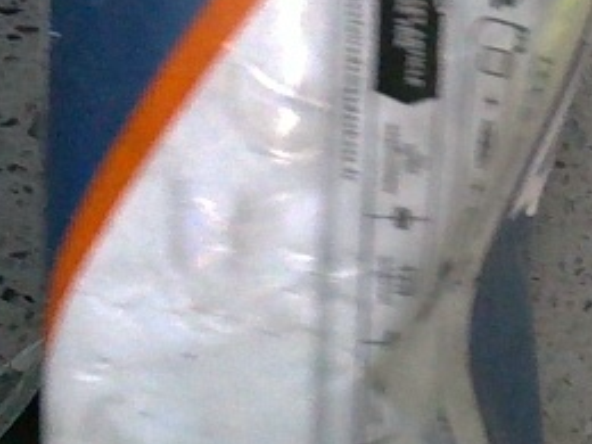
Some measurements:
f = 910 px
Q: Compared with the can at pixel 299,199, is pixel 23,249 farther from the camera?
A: Yes
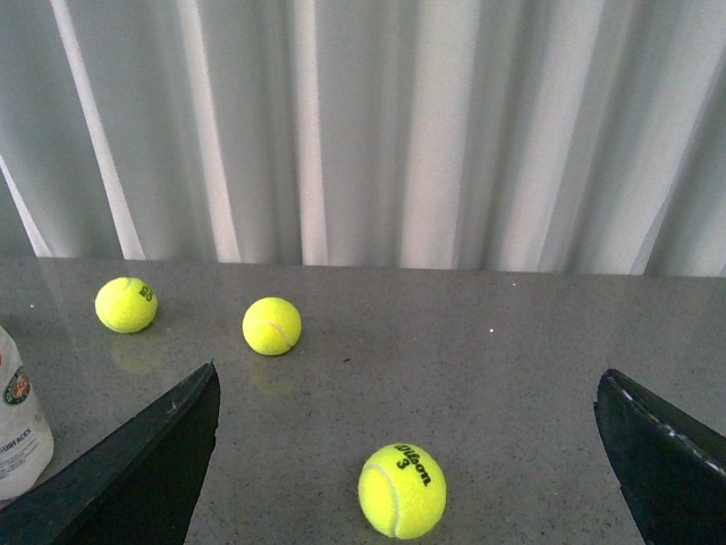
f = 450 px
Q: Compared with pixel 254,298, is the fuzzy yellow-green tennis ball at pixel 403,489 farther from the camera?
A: No
